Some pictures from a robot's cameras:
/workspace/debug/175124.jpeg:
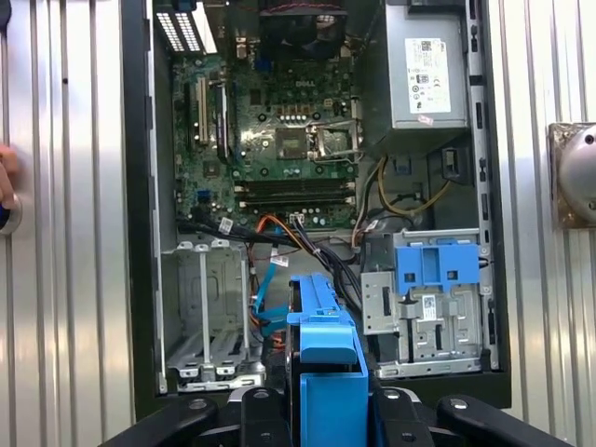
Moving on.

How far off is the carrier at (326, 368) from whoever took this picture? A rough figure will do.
0.12 m

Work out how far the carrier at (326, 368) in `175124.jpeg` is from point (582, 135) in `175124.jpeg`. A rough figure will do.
0.60 m

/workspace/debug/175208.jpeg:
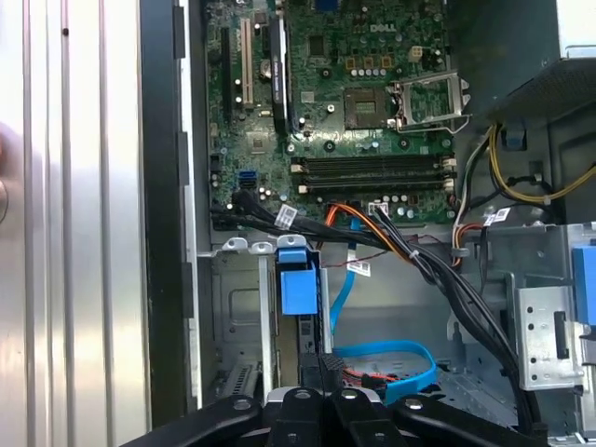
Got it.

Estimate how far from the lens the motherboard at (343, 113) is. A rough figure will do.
0.37 m

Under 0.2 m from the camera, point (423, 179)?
no

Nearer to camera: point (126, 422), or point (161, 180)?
point (161, 180)

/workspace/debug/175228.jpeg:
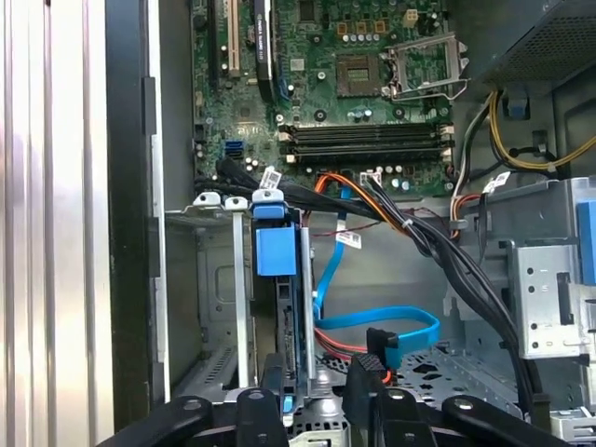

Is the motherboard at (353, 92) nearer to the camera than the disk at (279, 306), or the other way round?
the disk

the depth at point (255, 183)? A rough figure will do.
0.28 m

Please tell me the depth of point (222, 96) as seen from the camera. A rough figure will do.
0.35 m

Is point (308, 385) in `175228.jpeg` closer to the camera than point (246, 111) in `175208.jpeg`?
yes

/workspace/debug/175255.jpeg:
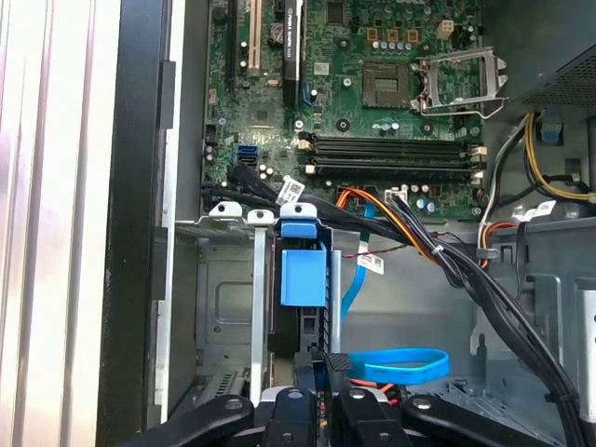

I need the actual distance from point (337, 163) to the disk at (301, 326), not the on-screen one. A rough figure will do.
0.17 m

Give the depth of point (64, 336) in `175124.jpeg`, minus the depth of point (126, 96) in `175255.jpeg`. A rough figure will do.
0.34 m

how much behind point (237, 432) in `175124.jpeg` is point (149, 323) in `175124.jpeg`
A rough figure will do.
0.23 m

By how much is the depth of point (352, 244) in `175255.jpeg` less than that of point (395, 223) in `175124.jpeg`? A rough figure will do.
0.23 m

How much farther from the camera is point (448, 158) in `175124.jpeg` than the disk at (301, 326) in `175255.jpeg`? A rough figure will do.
0.21 m

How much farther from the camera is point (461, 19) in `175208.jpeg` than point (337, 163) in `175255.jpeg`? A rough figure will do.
0.05 m

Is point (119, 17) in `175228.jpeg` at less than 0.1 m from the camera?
no

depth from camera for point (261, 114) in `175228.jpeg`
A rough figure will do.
0.35 m

